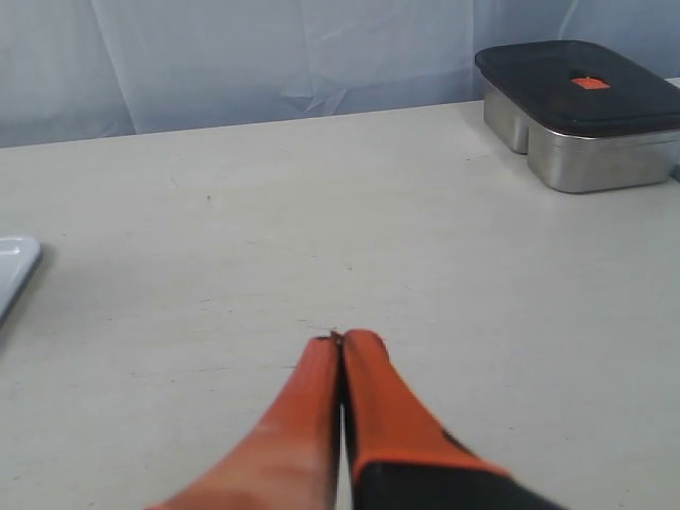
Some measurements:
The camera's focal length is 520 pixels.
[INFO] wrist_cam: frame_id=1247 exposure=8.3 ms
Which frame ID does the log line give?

The log line gives frame ID 1247.

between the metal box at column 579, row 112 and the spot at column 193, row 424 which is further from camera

metal box at column 579, row 112

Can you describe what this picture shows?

Orange gripper fingers point over a pale, mostly bare table, with a black-lidded metal container at the far right, the edge of a pale grey object at the left and a bluish-grey sheet behind.

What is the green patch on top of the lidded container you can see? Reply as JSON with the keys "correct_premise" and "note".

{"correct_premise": false, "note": "The patch on the lid is orange, not green."}

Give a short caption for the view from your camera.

Gripper over a mostly empty table

